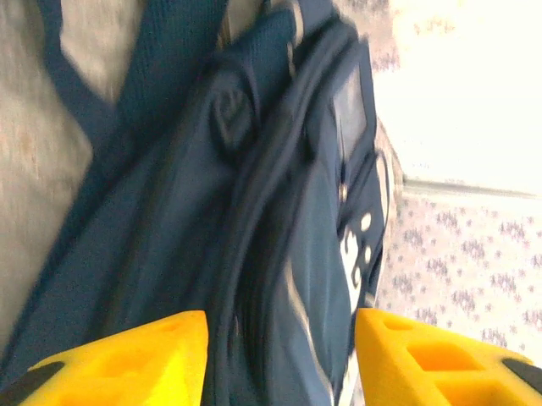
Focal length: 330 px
Prompt: the depth at the spot at pixel [431, 108] (meters)?
Response: 0.533 metres.

Prompt: The spot at pixel [241, 49] is how far from the spot at pixel [431, 108] (meters)?
Response: 0.430 metres.

Prompt: From where the camera sits, does the spot at pixel [497, 254] lie nearer than the spot at pixel [241, 49]? Answer yes or no.
Response: No.

Prompt: Say the depth of the spot at pixel [189, 178]. Use meters.
Response: 0.185 metres.

Prompt: How far does the spot at pixel [102, 309] lie from the point of view of this shot (meters)?
Response: 0.165 metres.

Prompt: Say which is more distant from the camera: the spot at pixel [59, 52] or the spot at pixel [392, 145].
Response: The spot at pixel [392, 145].

Prompt: Straight-line distance, the spot at pixel [497, 254] to the spot at pixel [189, 178] (meters)?
Response: 0.740 metres.

